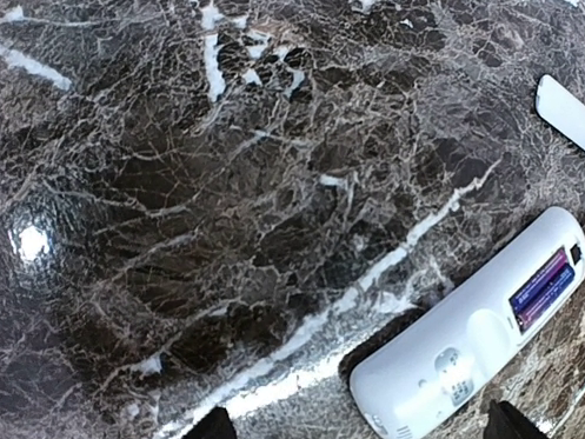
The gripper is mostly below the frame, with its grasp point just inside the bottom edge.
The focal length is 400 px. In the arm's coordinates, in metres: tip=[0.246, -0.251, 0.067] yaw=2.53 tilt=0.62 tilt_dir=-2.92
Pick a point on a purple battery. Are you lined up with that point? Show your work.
Purple battery: at (533, 287)
Going straight down, the gripper lands at: (295, 362)
Gap right in the picture ~ 0.104 m
Gap up in the picture ~ 0.021 m
Picture right, in the arm's axes = (cos(yaw), sin(yaw)) = (cos(2.53), sin(2.53)) = (-0.819, 0.574)
Picture up, in the arm's axes = (-sin(yaw), cos(yaw)) = (-0.574, -0.819)
Move = gap right * picture right + gap up * picture up = 0.104 * (-0.819, 0.574) + 0.021 * (-0.574, -0.819) = (-0.097, 0.042) m
Goal = tip + move = (0.246, -0.251) + (-0.097, 0.042) = (0.149, -0.209) m
Distance to move = sqrt((-0.097)**2 + 0.042**2) = 0.106 m
Lined up (within 0.02 m)? 0.106 >= 0.02, so no
